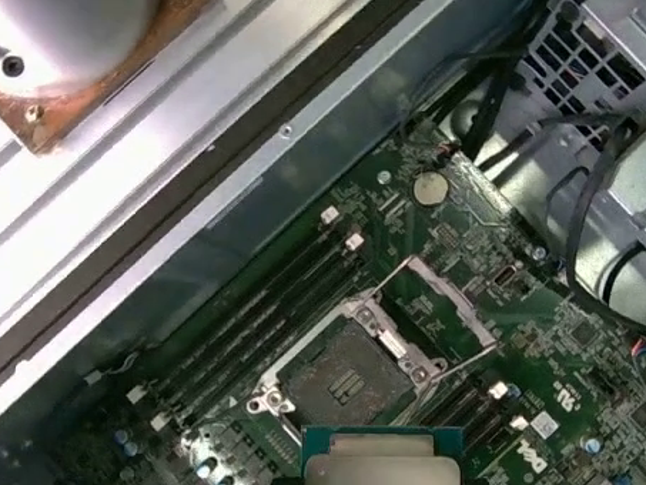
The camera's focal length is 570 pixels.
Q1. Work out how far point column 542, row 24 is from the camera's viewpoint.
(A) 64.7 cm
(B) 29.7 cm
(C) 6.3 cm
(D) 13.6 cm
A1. (B) 29.7 cm

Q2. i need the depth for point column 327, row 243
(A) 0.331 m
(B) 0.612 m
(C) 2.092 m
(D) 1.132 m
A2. (A) 0.331 m

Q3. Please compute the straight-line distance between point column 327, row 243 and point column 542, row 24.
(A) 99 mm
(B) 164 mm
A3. (B) 164 mm

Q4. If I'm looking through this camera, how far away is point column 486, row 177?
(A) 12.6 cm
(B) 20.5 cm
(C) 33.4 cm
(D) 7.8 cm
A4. (C) 33.4 cm

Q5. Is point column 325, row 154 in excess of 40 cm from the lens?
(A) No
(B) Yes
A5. (A) No

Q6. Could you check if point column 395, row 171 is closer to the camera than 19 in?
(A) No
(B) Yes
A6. (B) Yes

